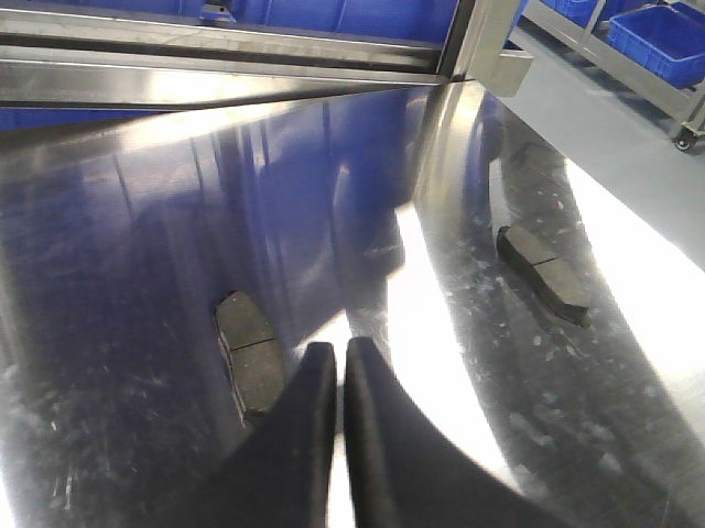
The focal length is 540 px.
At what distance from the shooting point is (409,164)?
1.865 feet

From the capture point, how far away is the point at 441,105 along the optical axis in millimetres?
668

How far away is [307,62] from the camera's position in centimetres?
65.0

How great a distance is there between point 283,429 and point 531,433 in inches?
12.88

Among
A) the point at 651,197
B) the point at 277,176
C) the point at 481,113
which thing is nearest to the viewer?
the point at 277,176

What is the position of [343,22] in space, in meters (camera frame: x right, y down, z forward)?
(0.005, -0.280, 0.694)

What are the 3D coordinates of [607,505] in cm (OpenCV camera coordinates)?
(16.5, 16.2, 33.4)

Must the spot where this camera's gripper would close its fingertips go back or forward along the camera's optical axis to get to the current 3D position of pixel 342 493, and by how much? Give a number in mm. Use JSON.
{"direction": "forward", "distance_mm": 198}

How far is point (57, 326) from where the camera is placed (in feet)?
1.21

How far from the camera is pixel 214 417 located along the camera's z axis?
337mm

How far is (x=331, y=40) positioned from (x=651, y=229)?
0.41 meters

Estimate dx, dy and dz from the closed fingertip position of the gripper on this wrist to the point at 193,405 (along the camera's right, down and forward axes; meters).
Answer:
(-0.092, 0.073, 0.220)

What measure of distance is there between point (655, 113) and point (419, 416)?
2921 millimetres

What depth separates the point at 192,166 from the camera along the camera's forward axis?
51.3 cm

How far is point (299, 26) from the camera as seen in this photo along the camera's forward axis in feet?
2.20

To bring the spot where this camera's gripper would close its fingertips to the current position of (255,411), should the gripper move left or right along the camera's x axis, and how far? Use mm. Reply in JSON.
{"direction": "left", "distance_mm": 52}

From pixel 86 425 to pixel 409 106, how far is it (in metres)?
0.49

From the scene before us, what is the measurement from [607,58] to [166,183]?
2.72m

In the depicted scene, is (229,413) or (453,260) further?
(453,260)

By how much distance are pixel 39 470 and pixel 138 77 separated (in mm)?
371

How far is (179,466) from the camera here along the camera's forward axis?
1.027 feet

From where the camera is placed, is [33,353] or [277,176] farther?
[277,176]

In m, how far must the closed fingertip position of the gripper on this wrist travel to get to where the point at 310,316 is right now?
0.29

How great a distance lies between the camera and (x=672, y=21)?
251.3cm

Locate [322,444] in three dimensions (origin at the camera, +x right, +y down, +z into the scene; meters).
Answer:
(-0.002, 0.029, 0.076)

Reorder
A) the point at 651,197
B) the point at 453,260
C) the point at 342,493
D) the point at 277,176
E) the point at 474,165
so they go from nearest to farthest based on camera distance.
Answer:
1. the point at 342,493
2. the point at 453,260
3. the point at 277,176
4. the point at 474,165
5. the point at 651,197

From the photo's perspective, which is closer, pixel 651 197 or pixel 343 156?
pixel 343 156
